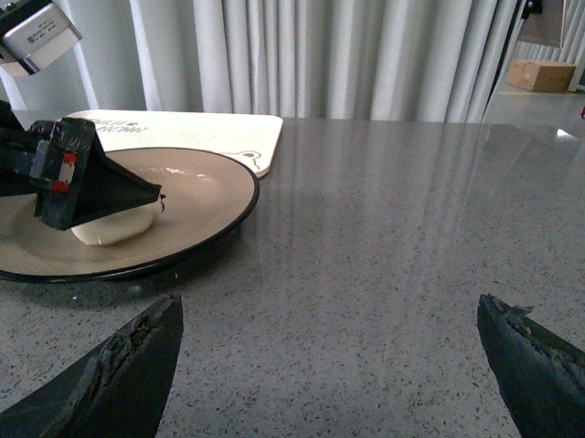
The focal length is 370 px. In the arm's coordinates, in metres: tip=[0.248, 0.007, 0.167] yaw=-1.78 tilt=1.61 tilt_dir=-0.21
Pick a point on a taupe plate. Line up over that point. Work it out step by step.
Taupe plate: pixel (212, 191)
Spot straight below the gripper: below the picture
Gap right in the picture ≈ -0.087 m
Gap up in the picture ≈ 0.244 m
Picture right, in the arm's axes = (cos(yaw), sin(yaw)) = (cos(-1.78), sin(-1.78)) = (-0.208, -0.978)
Picture up, in the arm's axes = (-sin(yaw), cos(yaw)) = (0.978, -0.208)
Move = gap right × picture right + gap up × picture up = -0.087 × (-0.208, -0.978) + 0.244 × (0.978, -0.208) = (0.257, 0.034) m
Target = tip + move = (0.248, 0.007) + (0.257, 0.034) = (0.505, 0.041) m
Length of the move = √(0.257² + 0.034²) = 0.259 m
Lined up before the move (within 0.02 m)? 0.259 ≥ 0.02, so no
